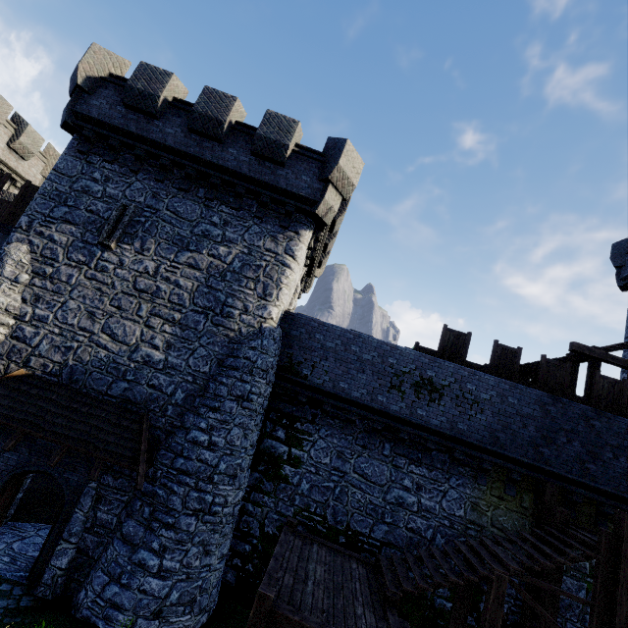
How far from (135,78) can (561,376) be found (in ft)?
65.4

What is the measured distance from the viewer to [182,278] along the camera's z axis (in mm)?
11258

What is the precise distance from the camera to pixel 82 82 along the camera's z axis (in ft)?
38.2

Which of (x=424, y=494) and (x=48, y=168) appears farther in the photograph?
(x=48, y=168)

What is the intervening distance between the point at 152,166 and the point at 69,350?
7.33 meters

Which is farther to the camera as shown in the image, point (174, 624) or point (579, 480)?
point (579, 480)

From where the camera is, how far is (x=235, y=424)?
9.99m

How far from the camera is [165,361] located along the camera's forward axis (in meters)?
10.6

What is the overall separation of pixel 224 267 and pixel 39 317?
624 centimetres

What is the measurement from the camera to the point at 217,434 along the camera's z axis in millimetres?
9789

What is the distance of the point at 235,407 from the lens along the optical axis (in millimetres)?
10148

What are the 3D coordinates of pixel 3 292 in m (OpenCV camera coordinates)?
(-10.25, -0.70, 10.37)

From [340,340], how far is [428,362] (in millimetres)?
3448

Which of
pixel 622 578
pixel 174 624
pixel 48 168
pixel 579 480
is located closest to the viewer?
pixel 622 578

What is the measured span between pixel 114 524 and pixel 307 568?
6.03 meters

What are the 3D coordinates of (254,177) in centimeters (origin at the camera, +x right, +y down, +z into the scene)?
(-223, -514, 1178)

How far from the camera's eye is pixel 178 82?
40.1ft

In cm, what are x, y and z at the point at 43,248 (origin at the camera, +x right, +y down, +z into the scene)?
(-946, -228, 1098)

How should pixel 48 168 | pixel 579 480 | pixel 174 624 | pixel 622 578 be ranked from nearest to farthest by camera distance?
pixel 622 578 < pixel 174 624 < pixel 579 480 < pixel 48 168

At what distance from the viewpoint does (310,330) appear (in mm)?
12703

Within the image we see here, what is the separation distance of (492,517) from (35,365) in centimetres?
1623

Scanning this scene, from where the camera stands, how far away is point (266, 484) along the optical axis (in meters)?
11.8

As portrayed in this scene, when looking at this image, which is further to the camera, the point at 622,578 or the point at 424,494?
the point at 424,494
